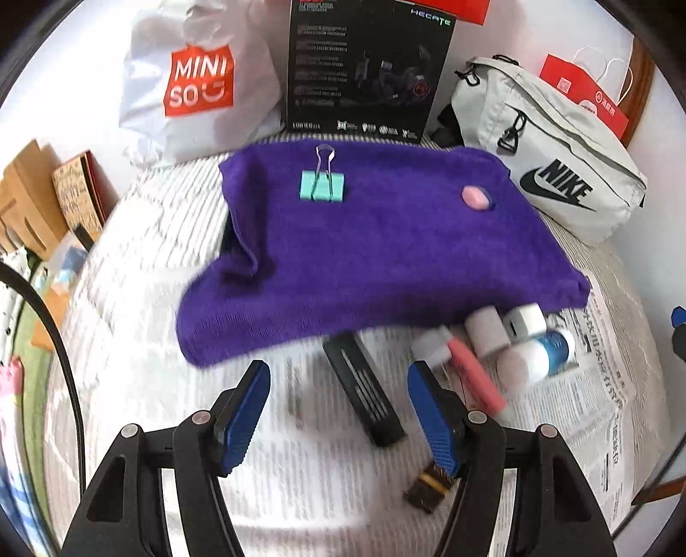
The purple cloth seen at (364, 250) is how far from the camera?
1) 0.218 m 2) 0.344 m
1

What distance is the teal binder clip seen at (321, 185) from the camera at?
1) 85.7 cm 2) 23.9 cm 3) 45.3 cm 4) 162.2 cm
2

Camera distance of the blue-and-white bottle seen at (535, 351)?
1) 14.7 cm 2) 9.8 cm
1

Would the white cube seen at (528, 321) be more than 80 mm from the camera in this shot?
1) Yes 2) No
1

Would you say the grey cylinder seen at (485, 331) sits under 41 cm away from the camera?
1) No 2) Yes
2

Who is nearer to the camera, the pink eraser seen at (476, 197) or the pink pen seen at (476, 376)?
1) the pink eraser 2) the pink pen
2

